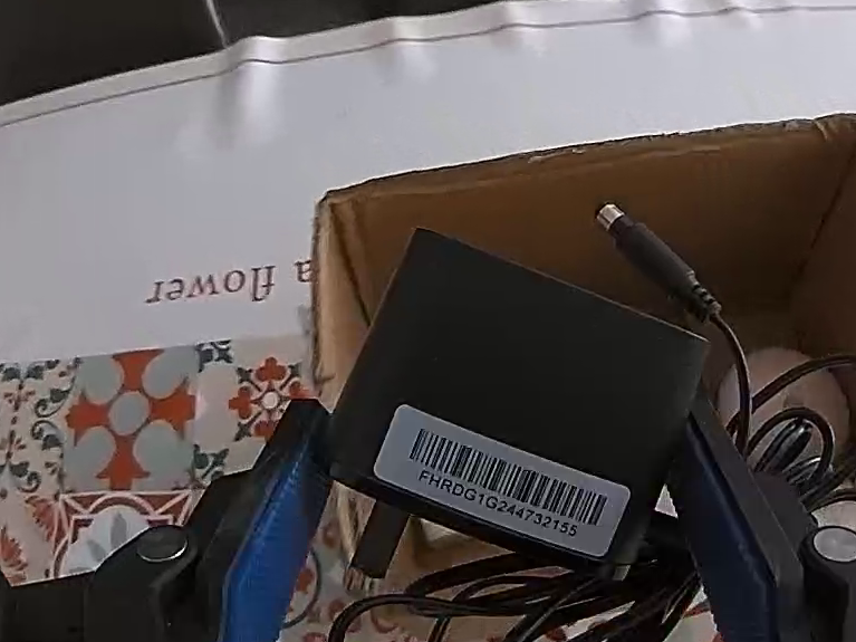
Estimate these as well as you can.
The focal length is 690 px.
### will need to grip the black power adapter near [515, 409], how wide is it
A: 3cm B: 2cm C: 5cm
C

